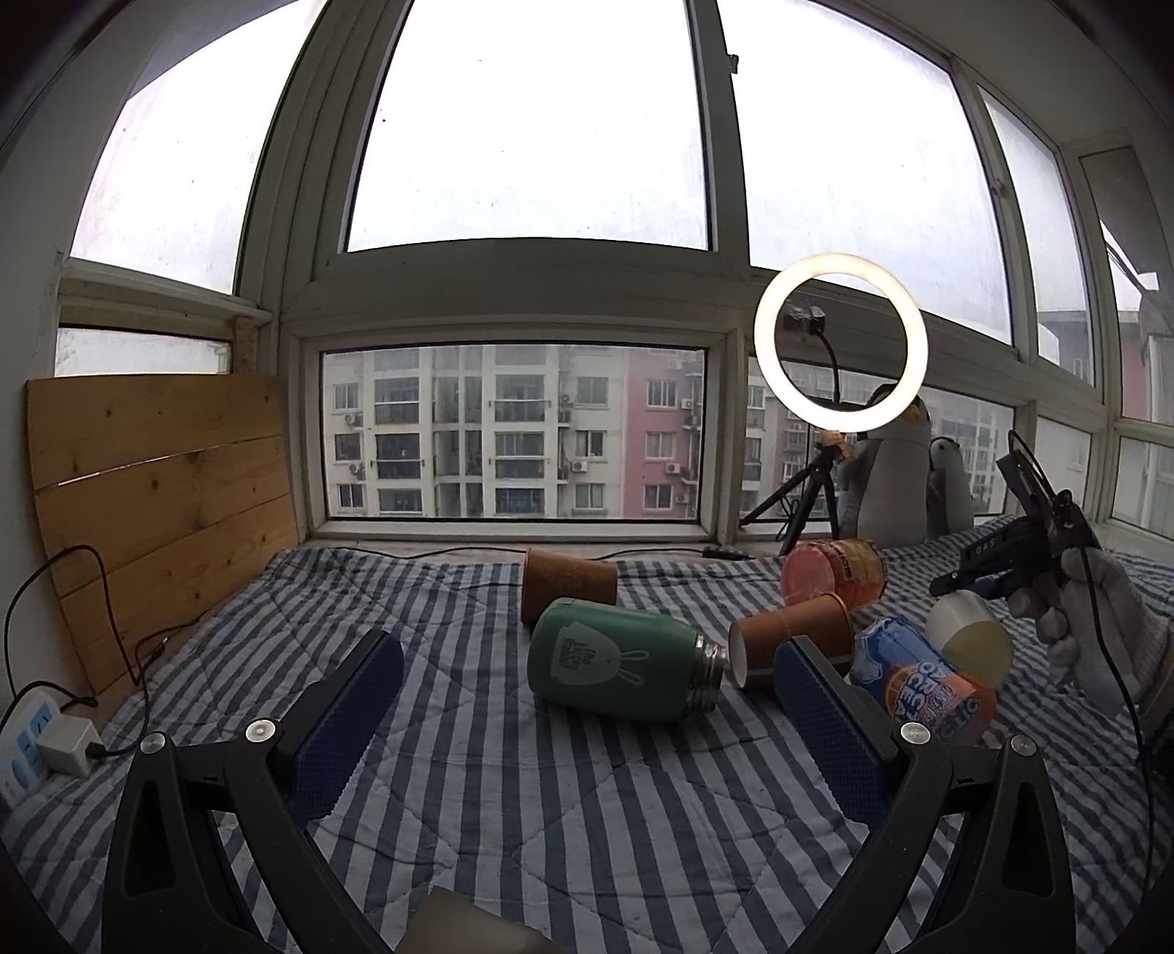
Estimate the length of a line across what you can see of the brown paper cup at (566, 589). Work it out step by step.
True size ≈ 8.4 cm
Endpoints: (522, 586), (616, 593)
Apparent size = √((616 - 522)² + (593 - 586)²) = 94 px
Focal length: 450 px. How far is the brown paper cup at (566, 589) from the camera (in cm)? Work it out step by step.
Depth = focal length × true size / apparent size = 450 × 8.4 / 94 = 40.2 cm
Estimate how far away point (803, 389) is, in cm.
63.1
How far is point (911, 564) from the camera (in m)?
0.542
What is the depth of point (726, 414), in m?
0.664
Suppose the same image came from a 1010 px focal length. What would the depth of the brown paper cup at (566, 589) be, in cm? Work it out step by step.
Depth = focal length × true size / apparent size = 1010 × 8.4 / 94 = 90.3 cm
